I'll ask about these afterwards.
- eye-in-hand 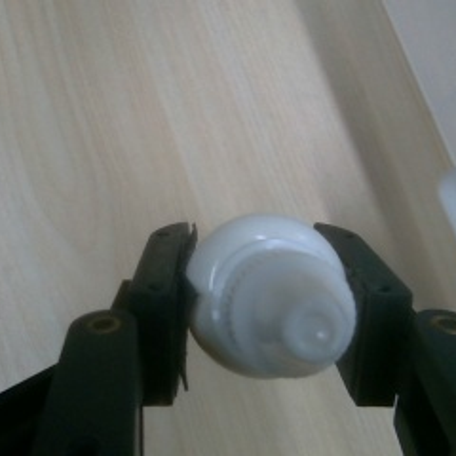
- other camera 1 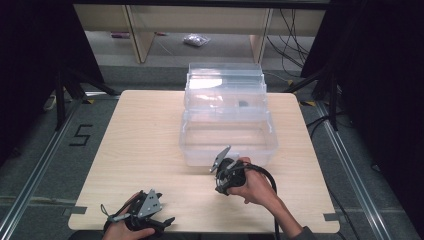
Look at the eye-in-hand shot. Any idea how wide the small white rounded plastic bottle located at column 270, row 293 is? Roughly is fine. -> 30 mm
